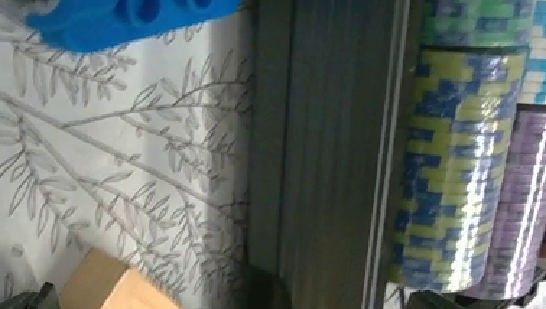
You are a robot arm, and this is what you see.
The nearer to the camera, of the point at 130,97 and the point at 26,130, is the point at 26,130.
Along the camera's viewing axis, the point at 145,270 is 0.170 meters out.
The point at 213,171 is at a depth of 0.184 meters.
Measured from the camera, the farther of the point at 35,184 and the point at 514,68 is the point at 514,68.
